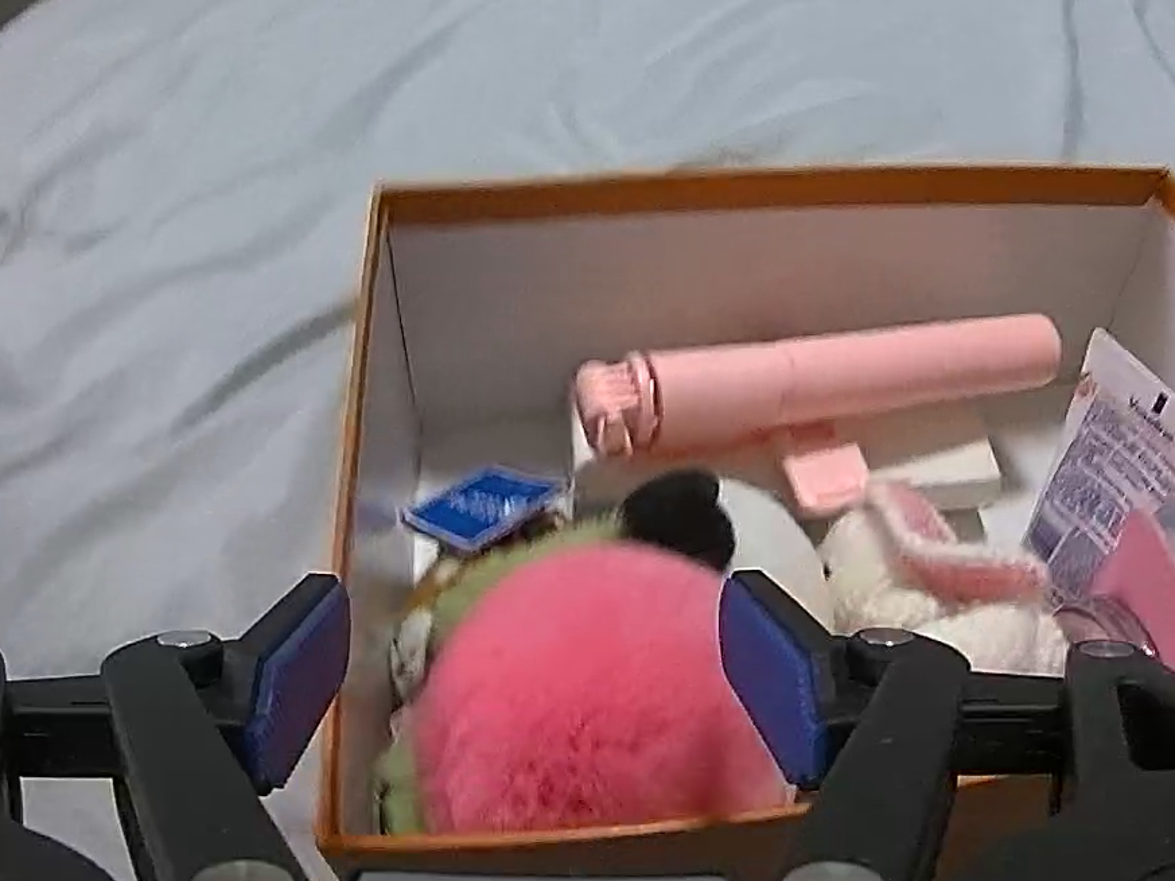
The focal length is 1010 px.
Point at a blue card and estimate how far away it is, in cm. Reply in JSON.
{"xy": [486, 504], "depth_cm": 32.3}
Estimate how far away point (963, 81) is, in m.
0.631
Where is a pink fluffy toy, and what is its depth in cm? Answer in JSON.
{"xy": [576, 705], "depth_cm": 19.8}
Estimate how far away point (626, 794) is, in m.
0.188
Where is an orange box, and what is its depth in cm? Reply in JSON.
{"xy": [486, 291], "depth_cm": 35.8}
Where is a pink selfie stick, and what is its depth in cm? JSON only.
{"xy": [681, 400], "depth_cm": 32.4}
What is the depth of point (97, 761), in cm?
8.6
